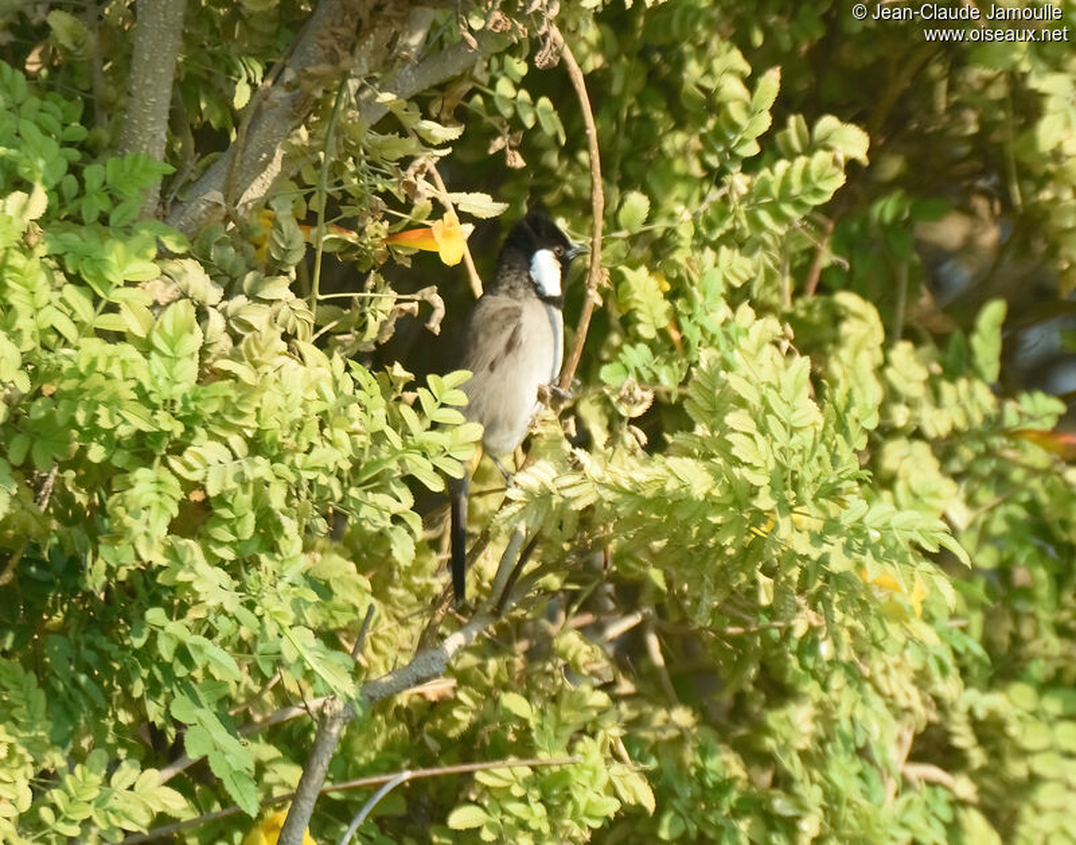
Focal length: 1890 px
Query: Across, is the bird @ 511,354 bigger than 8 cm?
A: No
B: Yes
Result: A
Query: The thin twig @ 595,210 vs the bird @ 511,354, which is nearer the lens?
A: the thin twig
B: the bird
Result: A
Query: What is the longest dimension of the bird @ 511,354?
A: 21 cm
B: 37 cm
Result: A
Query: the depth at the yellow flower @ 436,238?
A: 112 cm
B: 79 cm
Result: B
